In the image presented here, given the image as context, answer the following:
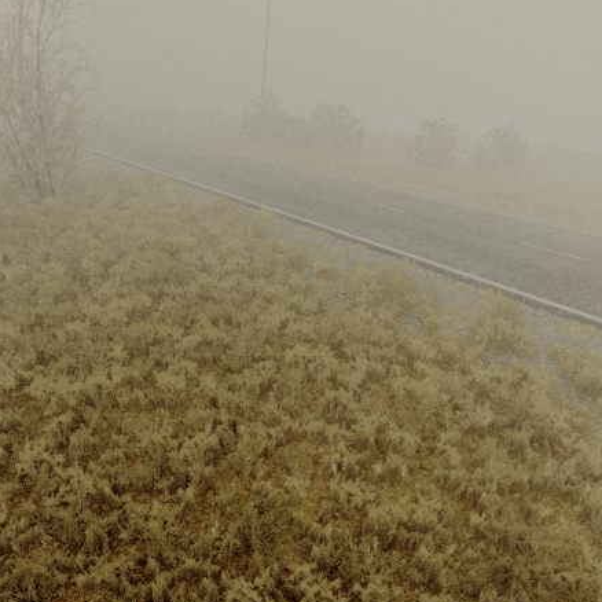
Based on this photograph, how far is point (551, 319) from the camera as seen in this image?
10451 mm

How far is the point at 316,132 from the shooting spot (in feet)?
112

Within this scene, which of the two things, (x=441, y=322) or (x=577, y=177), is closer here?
(x=441, y=322)

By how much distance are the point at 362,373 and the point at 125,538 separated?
4421 mm

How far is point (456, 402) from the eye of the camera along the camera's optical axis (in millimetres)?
7437

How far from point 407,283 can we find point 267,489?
258 inches

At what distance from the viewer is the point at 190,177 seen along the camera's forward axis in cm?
2097

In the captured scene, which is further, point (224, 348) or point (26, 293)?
point (26, 293)

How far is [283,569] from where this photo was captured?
4896 mm

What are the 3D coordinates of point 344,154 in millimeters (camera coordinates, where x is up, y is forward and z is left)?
(10246, 30820, -2886)

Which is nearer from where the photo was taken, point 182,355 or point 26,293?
point 182,355

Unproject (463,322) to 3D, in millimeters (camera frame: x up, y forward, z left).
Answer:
(-448, 10030, -3513)

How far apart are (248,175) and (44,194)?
9.42 meters

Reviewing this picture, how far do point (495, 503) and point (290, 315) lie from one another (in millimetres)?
5038

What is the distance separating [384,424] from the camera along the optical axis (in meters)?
7.15

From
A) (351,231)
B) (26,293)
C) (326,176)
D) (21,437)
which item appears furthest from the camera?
(326,176)

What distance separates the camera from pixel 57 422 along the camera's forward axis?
5.92 metres

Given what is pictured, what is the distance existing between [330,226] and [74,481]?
1191cm

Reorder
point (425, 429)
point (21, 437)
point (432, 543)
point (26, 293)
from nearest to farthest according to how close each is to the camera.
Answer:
point (432, 543) < point (21, 437) < point (425, 429) < point (26, 293)

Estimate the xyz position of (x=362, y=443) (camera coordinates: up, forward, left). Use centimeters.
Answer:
(-205, 655, -86)

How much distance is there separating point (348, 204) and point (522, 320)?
30.3 feet

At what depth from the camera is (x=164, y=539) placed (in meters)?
4.59
